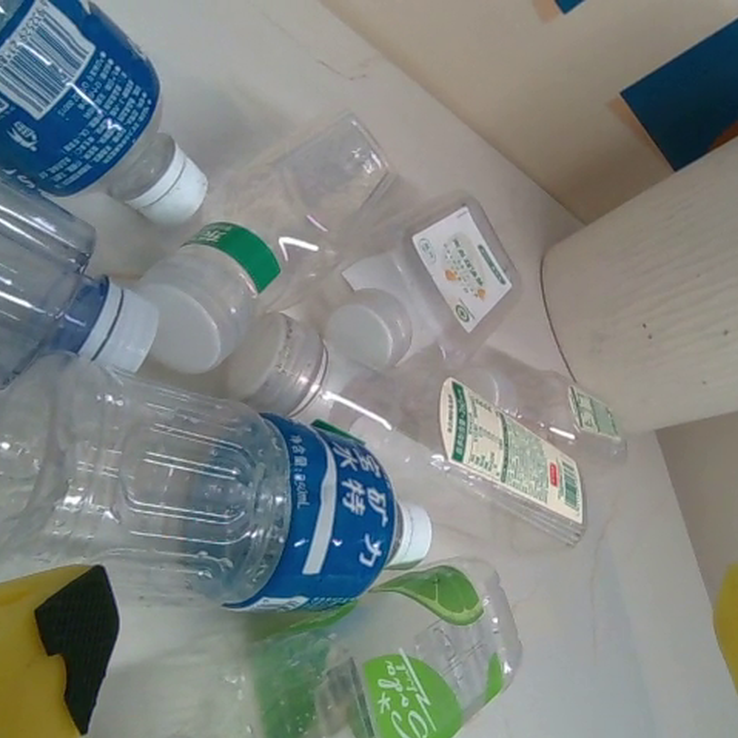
[INFO] the blue-labelled bottle at (x=218, y=509) lateral offset from the fingertips: Left 5.3 centimetres
[INFO] Camera frame vertical offset sign from the gripper's centerline for the green-labelled bottle at (x=410, y=670): Down
[INFO] the blue-labelled bottle at (x=218, y=509) forward separation from the jaw tips along the tool axis: 6.3 centimetres
